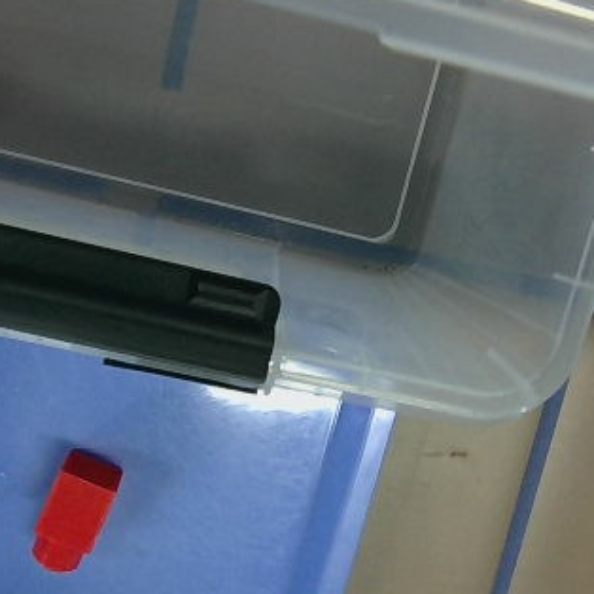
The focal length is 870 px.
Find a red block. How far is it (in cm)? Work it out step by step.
Position in the image: (80, 496)
Endpoints: (51, 568), (99, 458)
Apparent size = √((99 - 51)² + (568 - 458)²) = 120 px
Actual size ≈ 6.2 cm
Distance from the camera = focal length · actual size / apparent size = 870 · 6.2 / 120 = 45.0 cm
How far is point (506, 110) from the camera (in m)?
0.409
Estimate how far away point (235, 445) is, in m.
0.478
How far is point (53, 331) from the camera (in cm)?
28.3
